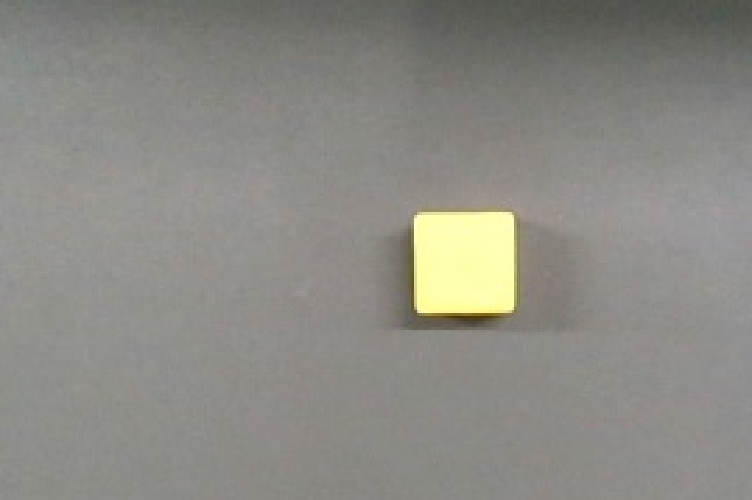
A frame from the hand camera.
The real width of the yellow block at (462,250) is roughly 5.0 cm.
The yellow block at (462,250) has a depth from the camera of 54.1 cm.
